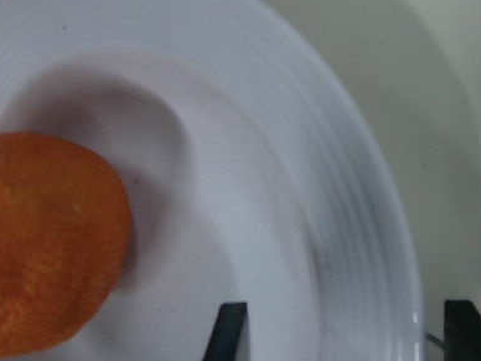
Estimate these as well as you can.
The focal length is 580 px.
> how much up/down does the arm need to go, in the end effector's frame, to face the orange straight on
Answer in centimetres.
2.6 centimeters up
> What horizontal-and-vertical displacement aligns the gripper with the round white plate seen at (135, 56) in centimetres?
6.9 centimeters to the left, 7.6 centimeters up
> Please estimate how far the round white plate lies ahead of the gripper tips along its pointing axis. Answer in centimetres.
~4.7 centimeters
